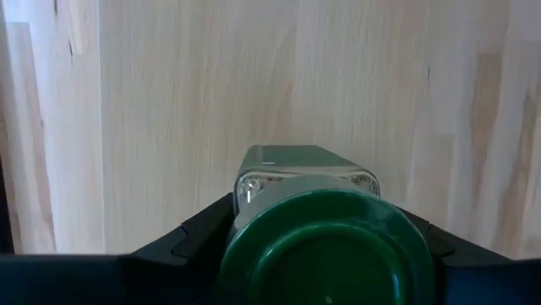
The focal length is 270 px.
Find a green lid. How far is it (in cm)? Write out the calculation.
Pixel: (330, 249)
Edges: (231, 240), (423, 240)
Span in the image = 423 - 231 = 192 px
Actual span: about 4.3 cm
Distance from the camera = focal length * actual span / span in the image = 270 * 4.3 / 192 = 6.0 cm
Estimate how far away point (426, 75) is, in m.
0.302
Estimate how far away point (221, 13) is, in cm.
16.0
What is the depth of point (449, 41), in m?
0.296
